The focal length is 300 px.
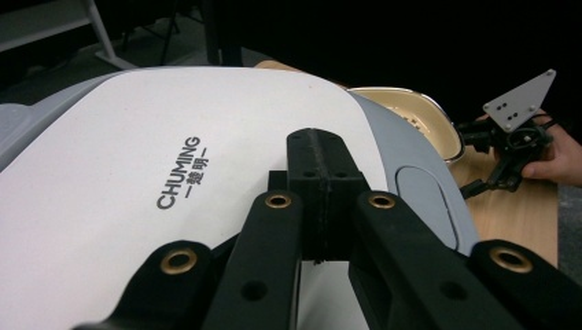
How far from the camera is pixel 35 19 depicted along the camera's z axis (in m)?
1.587

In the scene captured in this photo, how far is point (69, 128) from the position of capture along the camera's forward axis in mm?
127

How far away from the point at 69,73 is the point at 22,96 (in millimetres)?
293

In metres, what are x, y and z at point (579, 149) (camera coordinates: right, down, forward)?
(0.389, -0.020, 0.396)

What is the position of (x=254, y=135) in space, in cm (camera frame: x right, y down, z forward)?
(-1.6, -1.3, 13.4)

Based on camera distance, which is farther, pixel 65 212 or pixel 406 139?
pixel 406 139

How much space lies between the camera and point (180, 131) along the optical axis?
128mm

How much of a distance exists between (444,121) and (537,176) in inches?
6.37

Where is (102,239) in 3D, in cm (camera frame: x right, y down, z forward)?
(-5.7, 2.3, 9.0)

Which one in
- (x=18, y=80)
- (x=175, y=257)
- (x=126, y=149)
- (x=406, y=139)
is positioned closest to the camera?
(x=175, y=257)

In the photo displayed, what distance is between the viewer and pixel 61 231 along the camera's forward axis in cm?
9.0

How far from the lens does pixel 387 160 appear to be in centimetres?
13.2

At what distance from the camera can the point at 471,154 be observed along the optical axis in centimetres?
51.4

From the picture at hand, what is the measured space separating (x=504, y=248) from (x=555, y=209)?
516 mm

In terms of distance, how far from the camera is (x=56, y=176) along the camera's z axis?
11.5 centimetres

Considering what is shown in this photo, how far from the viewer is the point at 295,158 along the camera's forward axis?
0.096 m

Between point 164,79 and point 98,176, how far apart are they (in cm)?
7.0

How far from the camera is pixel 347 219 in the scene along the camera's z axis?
3.40 inches

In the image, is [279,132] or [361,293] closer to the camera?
[361,293]

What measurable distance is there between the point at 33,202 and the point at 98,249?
0.143ft

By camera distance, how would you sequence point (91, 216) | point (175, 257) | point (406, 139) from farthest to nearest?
point (406, 139)
point (91, 216)
point (175, 257)

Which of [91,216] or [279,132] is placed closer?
[91,216]

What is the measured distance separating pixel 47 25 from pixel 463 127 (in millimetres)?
2106
